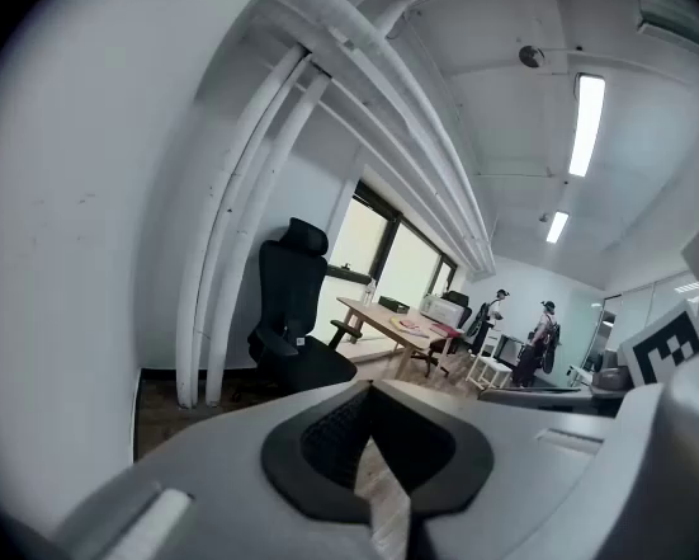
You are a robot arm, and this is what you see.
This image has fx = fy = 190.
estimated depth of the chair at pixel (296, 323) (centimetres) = 115
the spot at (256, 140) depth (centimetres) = 72
